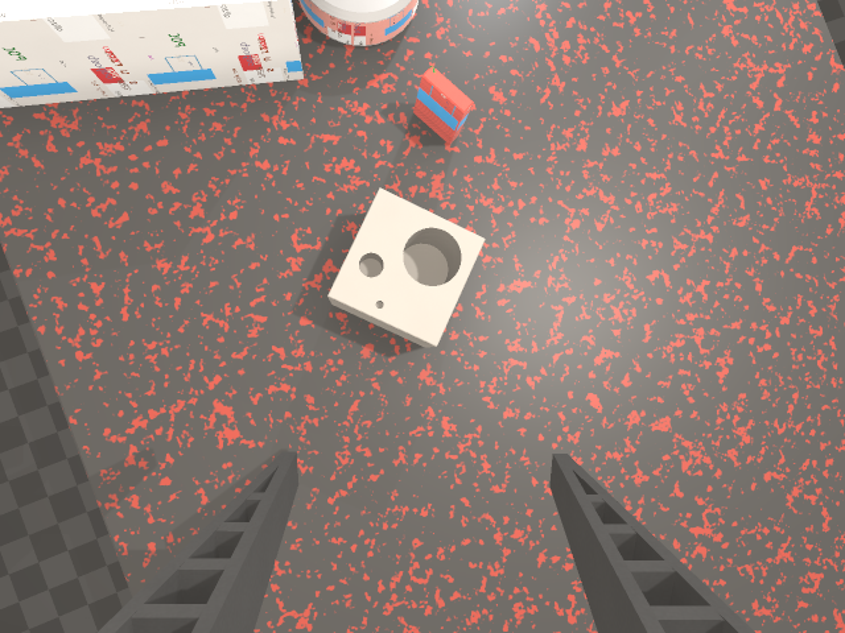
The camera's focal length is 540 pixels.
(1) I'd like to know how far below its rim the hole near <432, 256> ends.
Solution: Approximately 47 millimetres
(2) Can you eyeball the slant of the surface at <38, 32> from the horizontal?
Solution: Approximately 90°
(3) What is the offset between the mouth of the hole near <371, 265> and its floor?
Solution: Approximately 19 millimetres
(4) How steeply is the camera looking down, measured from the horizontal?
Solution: Approximately 82°
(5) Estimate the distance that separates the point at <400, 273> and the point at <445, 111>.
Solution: Approximately 113 millimetres
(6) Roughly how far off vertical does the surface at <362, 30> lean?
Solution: Approximately 0°
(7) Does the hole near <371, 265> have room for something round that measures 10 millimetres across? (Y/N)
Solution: Y
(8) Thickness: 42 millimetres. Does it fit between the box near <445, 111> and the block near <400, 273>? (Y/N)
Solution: Y
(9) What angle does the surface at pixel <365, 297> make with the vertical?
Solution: Approximately 90°
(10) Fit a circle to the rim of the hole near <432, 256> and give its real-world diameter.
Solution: Approximately 35 millimetres
